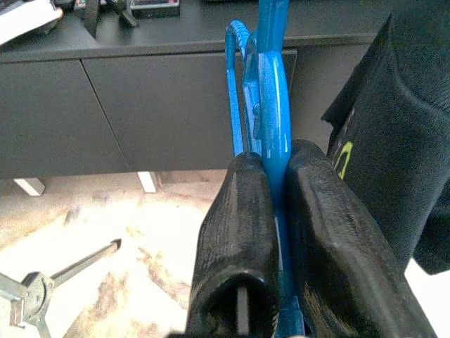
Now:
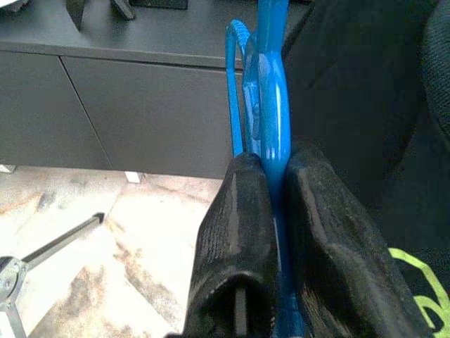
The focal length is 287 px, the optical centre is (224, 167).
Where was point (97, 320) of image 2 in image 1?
[124, 320]
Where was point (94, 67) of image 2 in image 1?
[109, 66]
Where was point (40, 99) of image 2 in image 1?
[65, 104]
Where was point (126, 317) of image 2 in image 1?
[151, 315]
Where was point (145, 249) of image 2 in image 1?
[165, 251]
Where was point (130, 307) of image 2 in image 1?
[155, 305]
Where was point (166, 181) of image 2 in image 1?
[180, 188]
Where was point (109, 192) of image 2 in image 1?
[128, 203]
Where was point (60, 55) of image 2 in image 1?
[80, 58]
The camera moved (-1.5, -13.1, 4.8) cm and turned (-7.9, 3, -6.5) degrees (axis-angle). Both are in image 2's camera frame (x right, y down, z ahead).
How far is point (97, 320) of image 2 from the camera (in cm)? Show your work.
Match in image 1: (124, 320)
Lens distortion: small
Corrected for the turn = (124, 320) rotated by (7.9, -3, 6.5) degrees = (99, 263)
Shift in y = 263 - 320 = -57 px
Pixels from centre = 263 - 167 = 96 px
Depth = (focal length * move down - pixels from centre * move ahead) / shift = (287 * (-13.1) - 96 * 4.8) / (-57) = (-3759.7 - 460.8) / (-57) = -4220.5 / (-57) = 74.0 cm
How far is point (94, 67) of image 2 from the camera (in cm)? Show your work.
Match in image 1: (109, 66)
Lens distortion: small
Corrected for the turn = (109, 66) rotated by (7.9, -3, 6.5) degrees = (99, 1)
Shift in y = 1 - 67 = -66 px
Pixels from centre = 1 - 167 = -166 px
Depth = (focal length * move down - pixels from centre * move ahead) / shift = (287 * (-13.1) - (-166) * 4.8) / (-66) = (-3759.7 - (-796.8)) / (-66) = -2962.9 / (-66) = 44.9 cm
